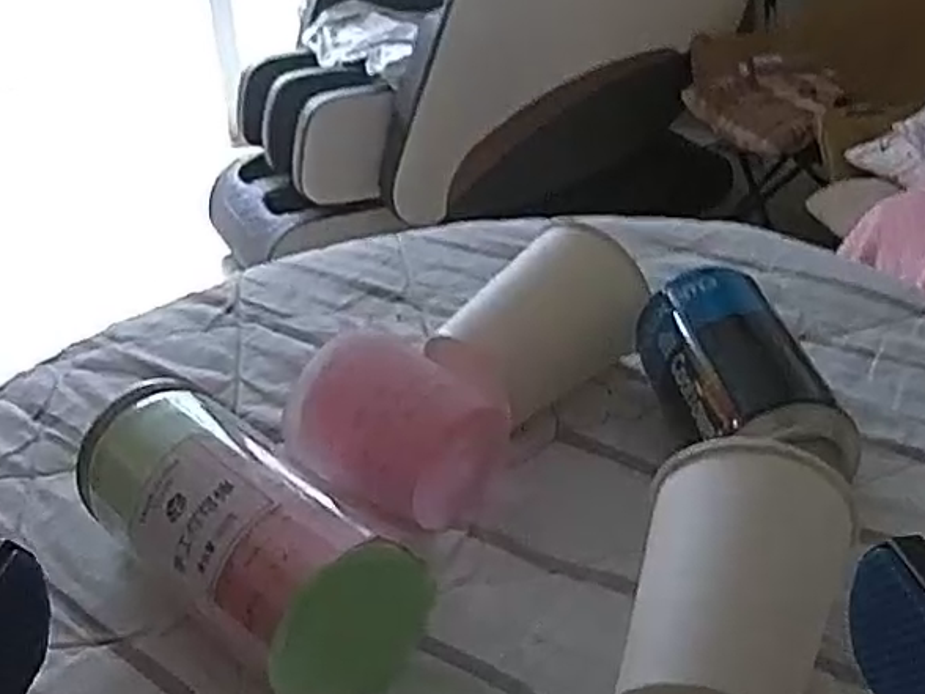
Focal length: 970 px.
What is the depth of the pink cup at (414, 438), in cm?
38.2
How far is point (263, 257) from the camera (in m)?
1.961
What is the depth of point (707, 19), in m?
2.075
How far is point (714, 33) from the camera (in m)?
2.106
